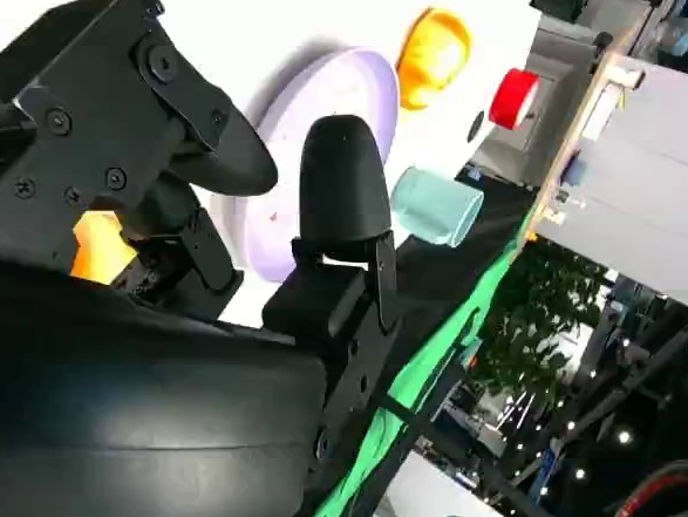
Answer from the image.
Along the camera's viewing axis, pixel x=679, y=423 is 4.35 m out.
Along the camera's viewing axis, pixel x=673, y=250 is 2.36 m out.
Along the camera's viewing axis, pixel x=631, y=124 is 2.16 m out.
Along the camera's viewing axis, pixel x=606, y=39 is 2.11 m out.
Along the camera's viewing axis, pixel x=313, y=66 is 0.29 m out.
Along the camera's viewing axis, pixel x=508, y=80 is 0.77 m out.
